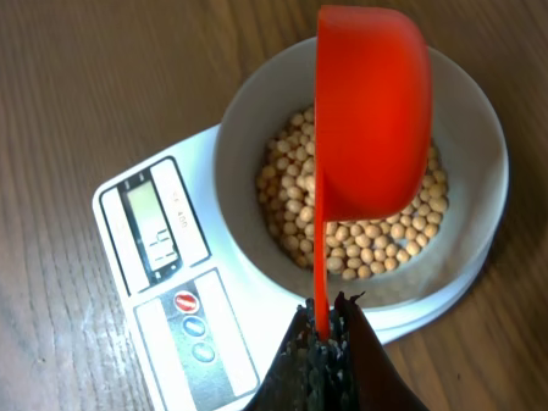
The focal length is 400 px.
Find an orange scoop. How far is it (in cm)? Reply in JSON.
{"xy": [374, 88], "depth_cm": 9.6}
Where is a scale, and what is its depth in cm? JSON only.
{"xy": [208, 310], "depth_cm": 21.5}
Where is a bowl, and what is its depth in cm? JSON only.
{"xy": [276, 92], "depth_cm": 18.7}
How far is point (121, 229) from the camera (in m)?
0.234
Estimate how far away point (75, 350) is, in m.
0.236
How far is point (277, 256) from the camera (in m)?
0.181
